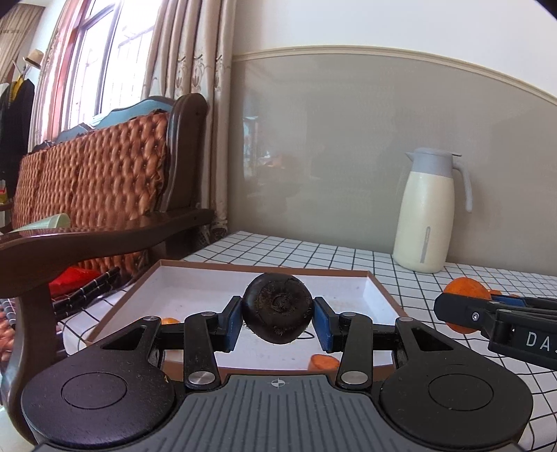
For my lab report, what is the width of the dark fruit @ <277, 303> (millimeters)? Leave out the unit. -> 39
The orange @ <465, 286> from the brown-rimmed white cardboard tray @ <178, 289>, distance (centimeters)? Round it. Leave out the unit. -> 37
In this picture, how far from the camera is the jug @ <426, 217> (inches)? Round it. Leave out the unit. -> 19
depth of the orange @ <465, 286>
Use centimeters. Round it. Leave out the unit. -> 15
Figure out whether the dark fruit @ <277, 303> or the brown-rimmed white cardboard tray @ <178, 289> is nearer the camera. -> dark fruit
